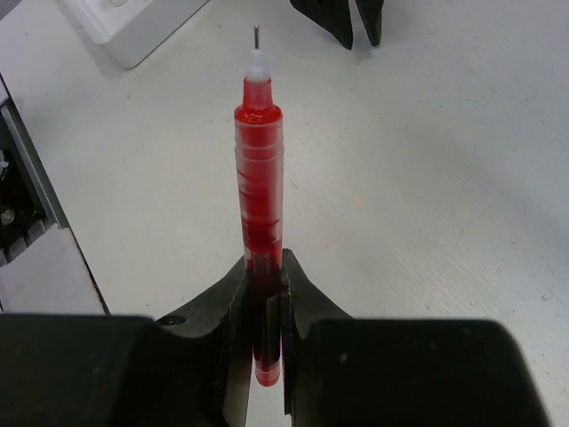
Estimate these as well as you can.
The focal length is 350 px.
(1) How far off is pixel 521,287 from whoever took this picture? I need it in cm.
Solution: Roughly 23.3 cm from the viewpoint.
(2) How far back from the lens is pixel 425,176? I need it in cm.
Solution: It's 27.3 cm away.
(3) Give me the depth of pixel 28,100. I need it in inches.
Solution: The depth is 18.1 in.
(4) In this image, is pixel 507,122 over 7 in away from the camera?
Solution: yes
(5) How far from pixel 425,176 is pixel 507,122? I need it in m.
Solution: Close to 0.074 m.
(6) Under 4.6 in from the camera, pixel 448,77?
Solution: no
